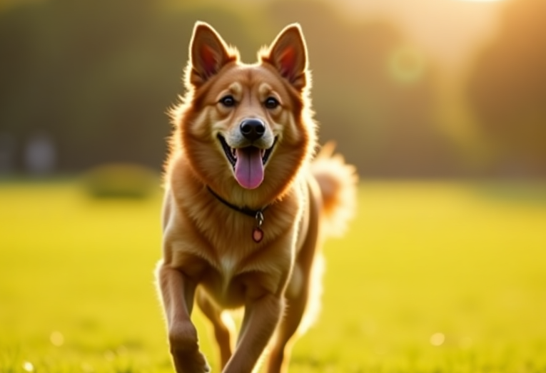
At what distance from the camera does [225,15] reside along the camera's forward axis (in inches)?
2474

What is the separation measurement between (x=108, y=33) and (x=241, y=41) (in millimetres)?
9521

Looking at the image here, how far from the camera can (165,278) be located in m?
4.73

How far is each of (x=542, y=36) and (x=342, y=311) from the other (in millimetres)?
46062

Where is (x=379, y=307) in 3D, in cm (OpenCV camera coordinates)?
(132, 151, 1066)

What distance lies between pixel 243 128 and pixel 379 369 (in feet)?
9.20

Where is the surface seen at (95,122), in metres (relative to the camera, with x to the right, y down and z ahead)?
(-11.76, -4.26, 57.81)

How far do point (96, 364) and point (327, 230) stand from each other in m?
2.04

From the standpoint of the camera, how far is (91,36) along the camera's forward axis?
61.8 metres

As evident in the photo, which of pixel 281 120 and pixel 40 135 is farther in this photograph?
pixel 40 135

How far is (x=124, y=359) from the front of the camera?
6316mm

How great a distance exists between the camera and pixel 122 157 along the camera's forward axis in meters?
58.5

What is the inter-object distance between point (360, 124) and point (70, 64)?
68.6 ft

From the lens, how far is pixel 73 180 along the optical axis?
48995 mm

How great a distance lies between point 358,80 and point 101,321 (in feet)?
207

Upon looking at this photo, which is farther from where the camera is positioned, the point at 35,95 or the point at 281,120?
the point at 35,95

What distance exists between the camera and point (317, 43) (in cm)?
7198

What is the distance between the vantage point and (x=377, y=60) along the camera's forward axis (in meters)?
72.1

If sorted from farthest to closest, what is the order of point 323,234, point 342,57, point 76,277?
point 342,57
point 76,277
point 323,234

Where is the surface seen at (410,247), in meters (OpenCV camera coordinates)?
(2.86, 1.26, 17.87)

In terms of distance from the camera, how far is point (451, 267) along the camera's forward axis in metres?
14.7

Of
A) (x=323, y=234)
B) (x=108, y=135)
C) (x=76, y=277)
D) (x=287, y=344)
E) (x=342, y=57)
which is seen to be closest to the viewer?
(x=287, y=344)

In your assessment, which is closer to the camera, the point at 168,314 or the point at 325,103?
the point at 168,314
